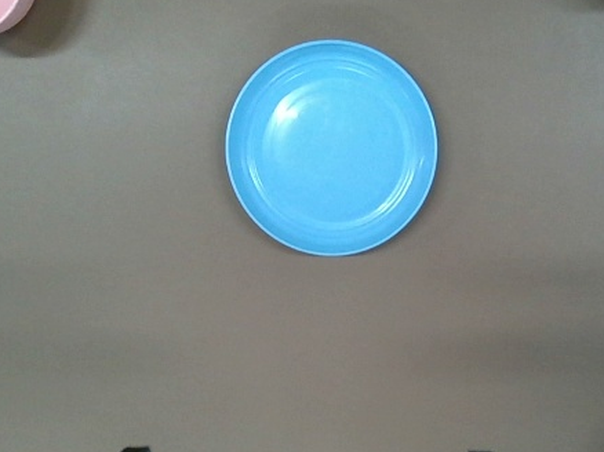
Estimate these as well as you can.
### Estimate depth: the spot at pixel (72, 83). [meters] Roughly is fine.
The camera is 0.55 m from the spot at pixel (72, 83).

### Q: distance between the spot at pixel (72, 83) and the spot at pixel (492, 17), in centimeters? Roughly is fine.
Looks like 41 cm.

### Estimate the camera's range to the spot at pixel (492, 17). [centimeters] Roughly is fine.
Around 50 cm.

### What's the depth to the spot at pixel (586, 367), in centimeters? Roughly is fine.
The spot at pixel (586, 367) sits about 53 cm away.

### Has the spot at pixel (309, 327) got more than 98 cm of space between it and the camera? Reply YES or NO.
NO

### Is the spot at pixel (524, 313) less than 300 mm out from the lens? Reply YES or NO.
NO

